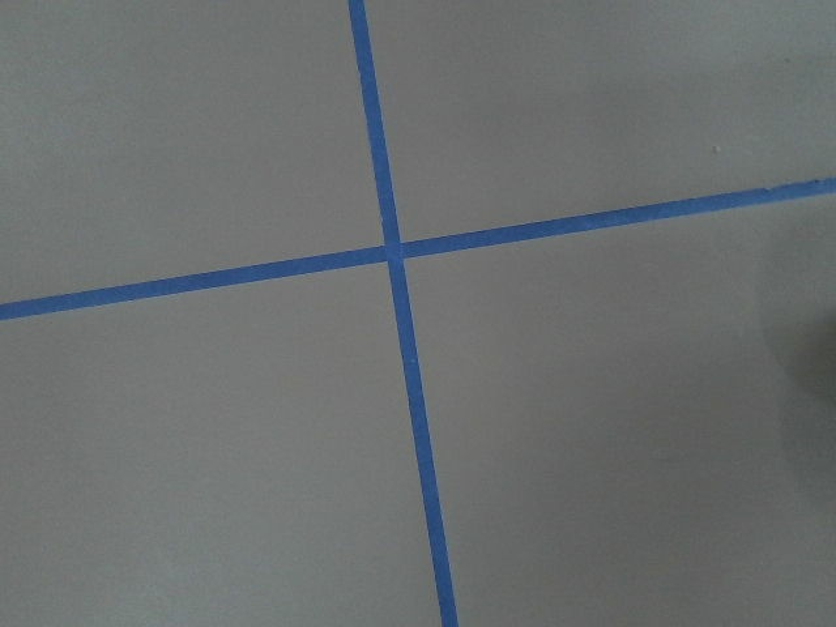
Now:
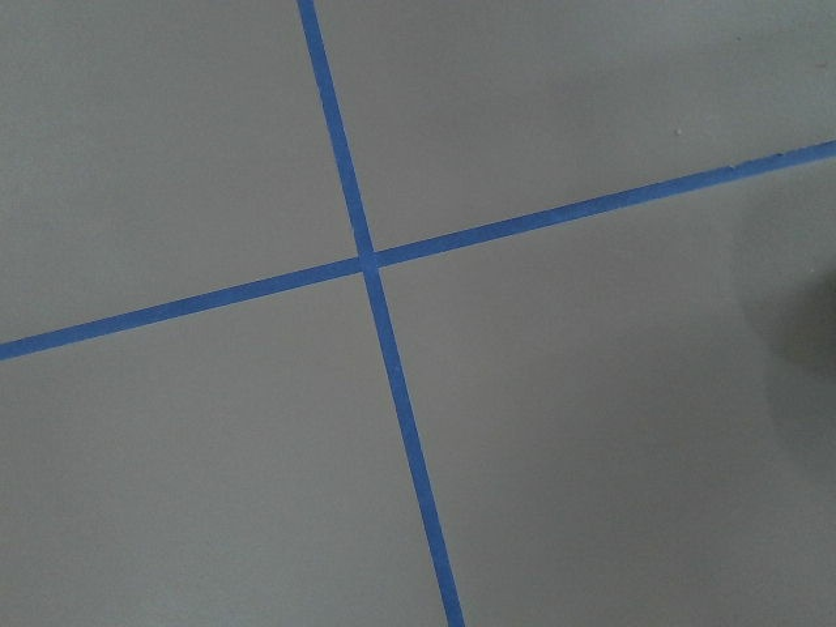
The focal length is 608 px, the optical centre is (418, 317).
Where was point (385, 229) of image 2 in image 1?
[414, 220]
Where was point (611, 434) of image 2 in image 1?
[621, 446]
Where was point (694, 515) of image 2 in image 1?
[695, 533]
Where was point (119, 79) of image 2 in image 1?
[160, 45]
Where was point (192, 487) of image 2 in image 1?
[199, 461]
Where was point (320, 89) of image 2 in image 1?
[361, 74]
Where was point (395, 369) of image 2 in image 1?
[411, 361]
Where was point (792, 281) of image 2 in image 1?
[816, 309]
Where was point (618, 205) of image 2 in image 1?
[650, 218]
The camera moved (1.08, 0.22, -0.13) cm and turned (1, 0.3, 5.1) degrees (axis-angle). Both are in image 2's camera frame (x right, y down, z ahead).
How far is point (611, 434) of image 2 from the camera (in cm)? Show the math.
Same point in image 1: (621, 446)
Lens distortion: small
Without the rotation = (621, 446) rotated by (-1, -0.3, -5.1) degrees = (629, 438)
Parallax in x = 629 - 611 = 18 px
Pixels from centre = 629 - 418 = 211 px
Depth = (focal length * move right - pixels from centre * move ahead) / parallax = (608 * 1.08 - 211 * (-0.13)) / 18 = (656.64 - (-27.43)) / 18 = 684.07 / 18 = 38.0 cm
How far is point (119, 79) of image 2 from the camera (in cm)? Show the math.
Same point in image 1: (160, 45)
Lens distortion: small
Without the rotation = (160, 45) rotated by (-1, -0.3, -5.1) degrees = (136, 81)
Parallax in x = 136 - 119 = 17 px
Pixels from centre = 136 - 418 = -282 px
Depth = (focal length * move right - pixels from centre * move ahead) / parallax = (608 * 1.08 - (-282) * (-0.13)) / 17 = (656.64 - 36.66) / 17 = 619.98 / 17 = 36.5 cm
